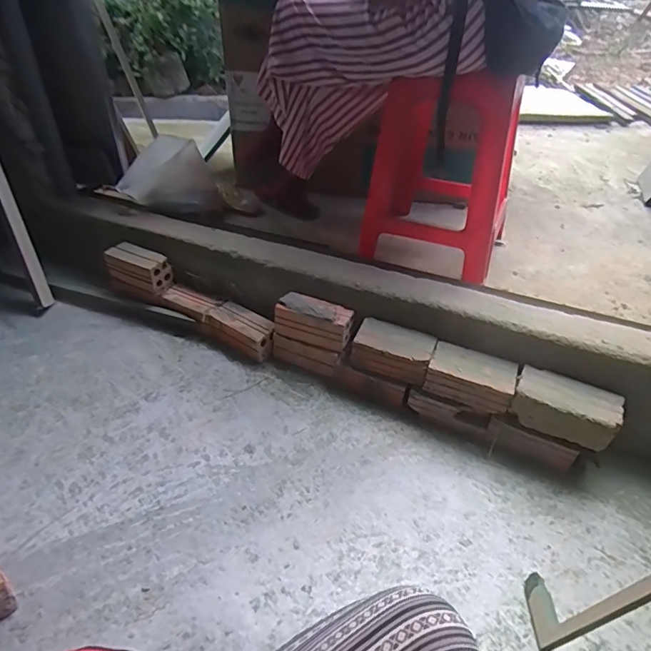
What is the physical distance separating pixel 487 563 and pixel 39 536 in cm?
77.0

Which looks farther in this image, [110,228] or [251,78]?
[251,78]

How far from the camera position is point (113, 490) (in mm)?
874

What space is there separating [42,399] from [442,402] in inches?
34.61

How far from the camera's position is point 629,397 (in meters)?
0.90

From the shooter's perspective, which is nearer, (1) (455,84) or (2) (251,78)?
(1) (455,84)

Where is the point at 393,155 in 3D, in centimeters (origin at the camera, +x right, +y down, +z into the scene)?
(17.1, -42.6, 116.6)

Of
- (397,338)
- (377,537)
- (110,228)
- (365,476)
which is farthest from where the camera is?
(110,228)

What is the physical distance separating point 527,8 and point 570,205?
861mm

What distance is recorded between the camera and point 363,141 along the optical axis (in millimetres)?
1327

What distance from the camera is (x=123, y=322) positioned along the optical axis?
124.3 centimetres

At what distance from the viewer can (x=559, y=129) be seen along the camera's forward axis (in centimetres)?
227.6

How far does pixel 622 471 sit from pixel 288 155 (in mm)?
1102

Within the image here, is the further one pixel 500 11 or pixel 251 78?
pixel 251 78

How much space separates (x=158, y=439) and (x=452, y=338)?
0.66 m

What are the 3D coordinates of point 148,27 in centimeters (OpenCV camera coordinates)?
(-89.0, -149.6, 233.0)

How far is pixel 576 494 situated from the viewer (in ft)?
2.96

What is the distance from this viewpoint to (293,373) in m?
1.13

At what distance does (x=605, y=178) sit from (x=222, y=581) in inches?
72.90

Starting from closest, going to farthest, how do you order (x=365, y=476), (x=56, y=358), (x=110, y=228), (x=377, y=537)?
(x=377, y=537)
(x=365, y=476)
(x=56, y=358)
(x=110, y=228)

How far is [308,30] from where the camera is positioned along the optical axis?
1.07 meters

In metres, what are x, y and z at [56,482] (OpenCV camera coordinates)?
(-0.507, 0.296, 0.876)

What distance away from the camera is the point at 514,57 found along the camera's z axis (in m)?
0.90
